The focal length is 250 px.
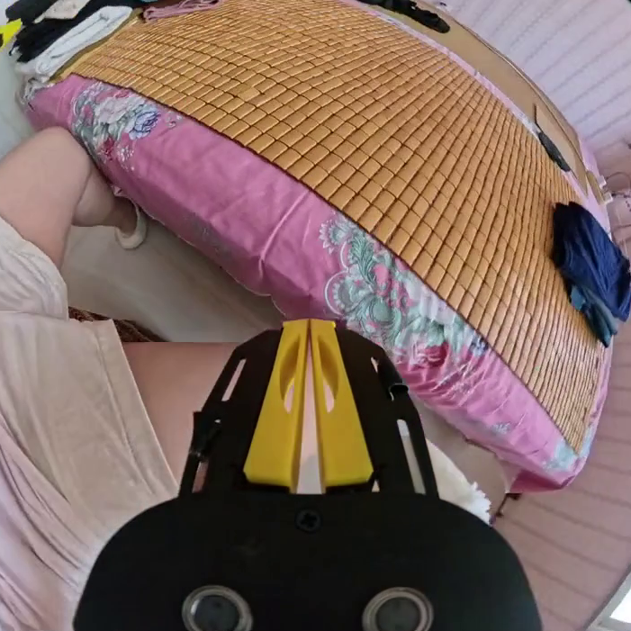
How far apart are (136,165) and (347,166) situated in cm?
33.9

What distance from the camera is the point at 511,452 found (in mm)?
416

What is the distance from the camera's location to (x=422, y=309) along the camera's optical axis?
1.095 feet

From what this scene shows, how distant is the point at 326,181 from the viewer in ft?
1.058

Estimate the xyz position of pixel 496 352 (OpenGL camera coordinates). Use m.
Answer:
(0.300, -0.059, -0.353)

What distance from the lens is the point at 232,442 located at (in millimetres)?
64

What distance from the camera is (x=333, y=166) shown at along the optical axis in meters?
0.330

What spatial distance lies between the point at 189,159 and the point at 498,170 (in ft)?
2.051

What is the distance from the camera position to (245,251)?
334 mm

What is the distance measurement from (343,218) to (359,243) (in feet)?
0.133

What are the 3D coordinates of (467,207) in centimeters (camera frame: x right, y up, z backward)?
(26.9, 19.1, -37.6)

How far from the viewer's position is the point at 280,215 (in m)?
0.310

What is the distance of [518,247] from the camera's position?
1.299 feet

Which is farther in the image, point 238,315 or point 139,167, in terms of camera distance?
point 238,315

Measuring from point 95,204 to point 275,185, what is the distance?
440mm

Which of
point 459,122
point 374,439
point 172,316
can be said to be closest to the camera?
point 374,439

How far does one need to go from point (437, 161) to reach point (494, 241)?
176mm

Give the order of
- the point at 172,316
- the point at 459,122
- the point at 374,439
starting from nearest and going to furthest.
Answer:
the point at 374,439
the point at 459,122
the point at 172,316

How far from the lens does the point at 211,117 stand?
30.2cm

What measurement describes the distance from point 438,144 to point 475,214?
0.157 m

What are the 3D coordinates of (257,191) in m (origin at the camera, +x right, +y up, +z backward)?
(-0.076, 0.165, -0.308)

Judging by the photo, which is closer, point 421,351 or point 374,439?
point 374,439

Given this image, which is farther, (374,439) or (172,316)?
(172,316)
